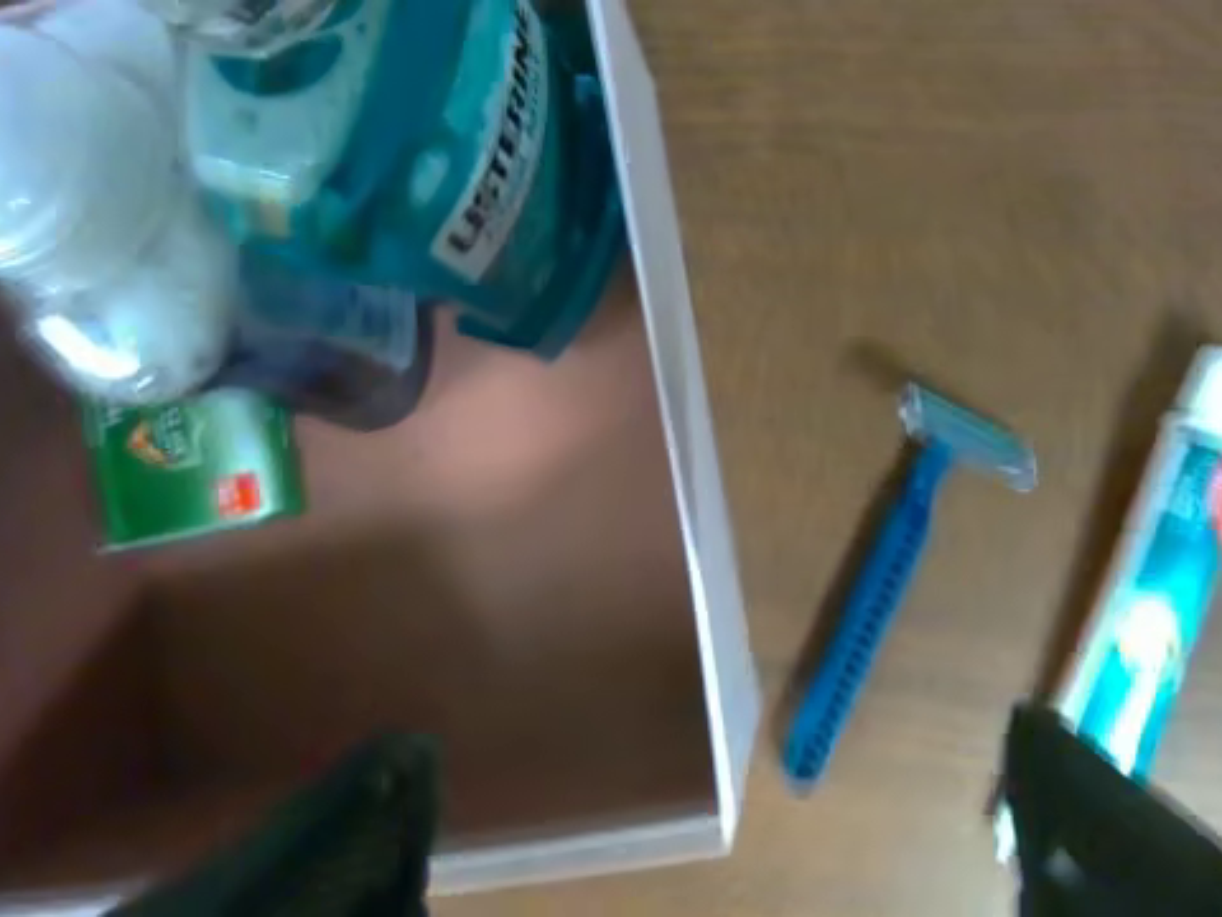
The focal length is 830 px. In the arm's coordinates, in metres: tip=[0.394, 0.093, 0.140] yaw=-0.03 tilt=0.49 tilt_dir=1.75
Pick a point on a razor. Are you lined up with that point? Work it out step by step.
Razor: at (874, 607)
Where the gripper would land: (736, 659)
Error right in the picture ≈ 0.033 m
Error up in the picture ≈ 0.000 m
Picture right, in the arm's axes = (cos(yaw), sin(yaw)) = (cos(-0.03), sin(-0.03)) = (1.000, -0.030)
Picture up, in the arm's axes = (-sin(yaw), cos(yaw)) = (0.030, 1.000)
Move = error right * picture right + error up * picture up = 0.033 * (1.000, -0.030) + 0.000 * (0.030, 1.000) = (0.033, -0.001) m
New position = tip + move = (0.394, 0.093) + (0.033, -0.001) = (0.427, 0.092) m
Distance to move = sqrt(0.033^2 + (-0.001)^2) = 0.033 m
Lined up (within 0.02 m)? 0.033 >= 0.02, so no
